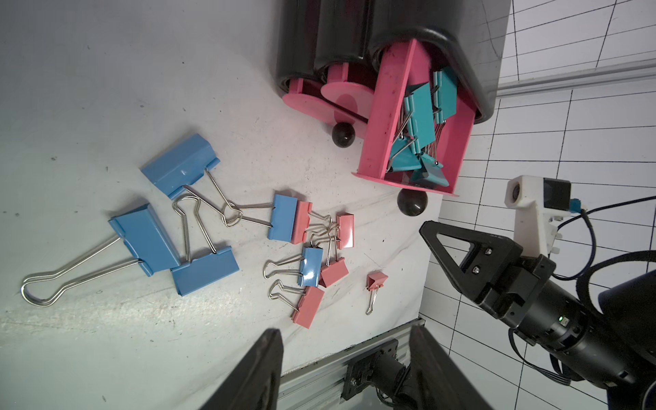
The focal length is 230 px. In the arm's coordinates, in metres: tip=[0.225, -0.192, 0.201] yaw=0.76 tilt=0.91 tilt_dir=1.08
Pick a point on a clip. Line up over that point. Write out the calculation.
Clip: at (199, 272)
Where the gripper would land: (184, 236)
Gap right in the image ~ 0.006 m
Gap up in the image ~ -0.032 m
Image right, in the arm's axes = (cos(yaw), sin(yaw)) = (cos(0.76), sin(0.76)) = (0.725, 0.689)
Image up, in the arm's axes = (-sin(yaw), cos(yaw)) = (-0.689, 0.725)
Move = gap right * image right + gap up * image up = 0.006 * (0.725, 0.689) + (-0.032) * (-0.689, 0.725) = (0.026, -0.019) m
Goal = tip + move = (0.225, -0.192) + (0.026, -0.019) = (0.251, -0.211) m
Length of the move = sqrt(0.026**2 + (-0.019)**2) = 0.032 m
Lined up already (within 0.02 m)? 0.032 >= 0.02, so no
